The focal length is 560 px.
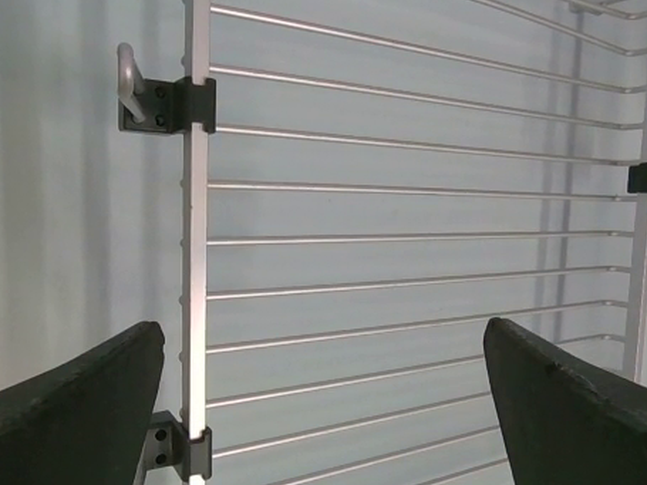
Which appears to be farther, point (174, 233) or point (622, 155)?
point (622, 155)

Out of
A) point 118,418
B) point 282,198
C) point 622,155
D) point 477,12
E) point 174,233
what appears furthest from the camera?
point 622,155

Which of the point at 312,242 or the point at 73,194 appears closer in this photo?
the point at 73,194

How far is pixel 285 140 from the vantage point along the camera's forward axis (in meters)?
0.29

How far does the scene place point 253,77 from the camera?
28.1 cm

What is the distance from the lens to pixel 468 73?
0.35m

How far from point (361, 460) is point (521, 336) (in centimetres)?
23.9

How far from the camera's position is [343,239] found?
12.35 inches

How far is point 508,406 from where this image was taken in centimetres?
12.9

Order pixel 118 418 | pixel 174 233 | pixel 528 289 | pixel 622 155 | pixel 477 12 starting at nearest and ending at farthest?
pixel 118 418, pixel 174 233, pixel 477 12, pixel 528 289, pixel 622 155

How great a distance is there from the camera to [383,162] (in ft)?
1.07

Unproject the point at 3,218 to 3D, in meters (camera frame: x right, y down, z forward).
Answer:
(-0.133, -0.010, 0.231)

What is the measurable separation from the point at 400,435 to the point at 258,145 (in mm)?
201

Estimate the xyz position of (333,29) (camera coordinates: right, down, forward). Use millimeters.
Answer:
(5, -114, 301)

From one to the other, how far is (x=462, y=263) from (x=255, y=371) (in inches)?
6.12

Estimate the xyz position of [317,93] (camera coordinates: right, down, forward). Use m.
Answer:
(-0.003, -0.080, 0.301)

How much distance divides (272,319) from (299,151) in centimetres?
9.0

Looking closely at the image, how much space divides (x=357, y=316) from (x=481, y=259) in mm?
103

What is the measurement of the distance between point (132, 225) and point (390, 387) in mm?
182

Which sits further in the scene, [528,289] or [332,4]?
[528,289]

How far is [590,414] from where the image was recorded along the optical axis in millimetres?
88

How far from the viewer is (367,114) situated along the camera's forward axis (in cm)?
31.8

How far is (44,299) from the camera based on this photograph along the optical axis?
241 mm
